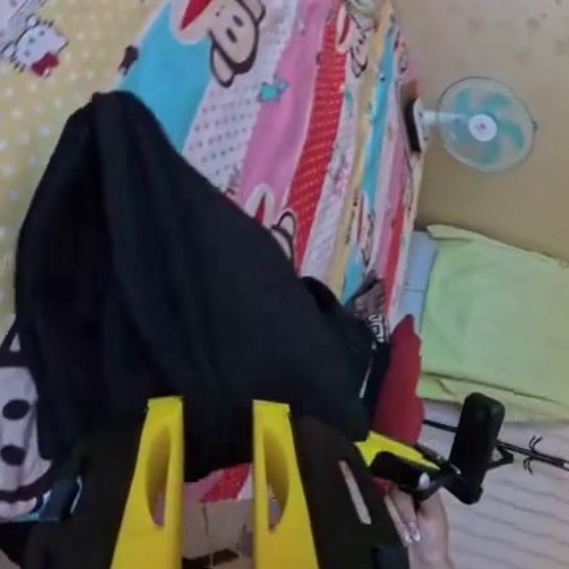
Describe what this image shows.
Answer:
A yellow and black gripper is over a dark piece of clothing on colorful cartoon-print bedding, with a fan and a folded green cloth off to the side.
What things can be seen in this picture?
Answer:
Dark cloth, patterned bedding, a fan, folded green fabric, a yellow and black gripper, a hand
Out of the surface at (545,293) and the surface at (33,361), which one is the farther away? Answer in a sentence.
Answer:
It's the surface at (545,293).
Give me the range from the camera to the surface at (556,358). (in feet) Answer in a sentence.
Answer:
The surface at (556,358) sits about 5.5 feet away.
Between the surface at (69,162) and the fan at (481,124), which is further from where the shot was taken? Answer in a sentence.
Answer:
The fan at (481,124), it's more distant.
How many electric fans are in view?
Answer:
There is one electric fan.
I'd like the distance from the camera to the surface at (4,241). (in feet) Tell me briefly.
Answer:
Roughly 0.7 feet from the viewpoint.
